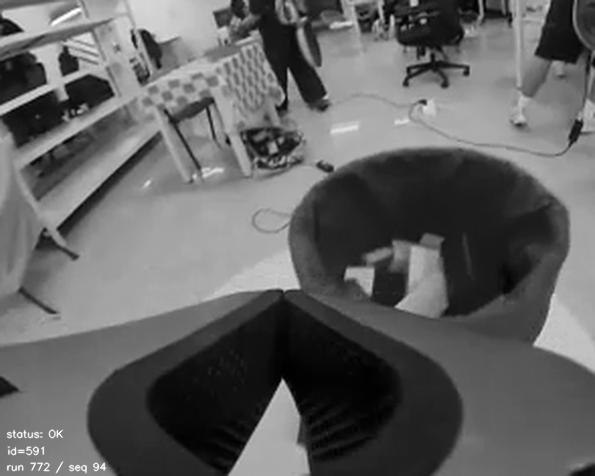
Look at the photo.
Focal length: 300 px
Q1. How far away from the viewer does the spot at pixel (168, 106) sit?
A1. ~1650 millimeters.

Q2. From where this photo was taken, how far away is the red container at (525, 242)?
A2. ~187 millimeters.

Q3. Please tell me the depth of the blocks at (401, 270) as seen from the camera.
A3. ~310 millimeters.

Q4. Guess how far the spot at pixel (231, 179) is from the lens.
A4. ~1983 millimeters.

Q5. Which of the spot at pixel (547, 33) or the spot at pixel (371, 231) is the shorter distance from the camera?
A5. The spot at pixel (371, 231).

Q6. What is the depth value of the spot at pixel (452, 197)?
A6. ~258 millimeters.

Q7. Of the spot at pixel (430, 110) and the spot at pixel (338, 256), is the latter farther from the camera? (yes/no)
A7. No.

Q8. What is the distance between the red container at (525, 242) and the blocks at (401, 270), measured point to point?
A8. ~135 millimeters.

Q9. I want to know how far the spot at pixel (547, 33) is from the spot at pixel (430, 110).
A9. ~918 millimeters.

